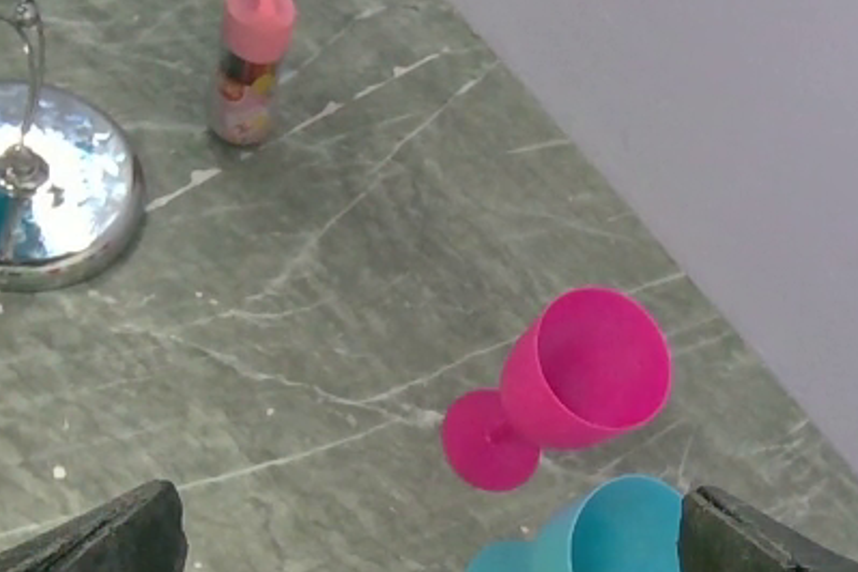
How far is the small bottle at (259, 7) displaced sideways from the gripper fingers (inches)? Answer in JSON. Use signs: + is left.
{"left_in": 4.7}
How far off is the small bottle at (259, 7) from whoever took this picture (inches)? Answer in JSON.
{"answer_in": 19.6}
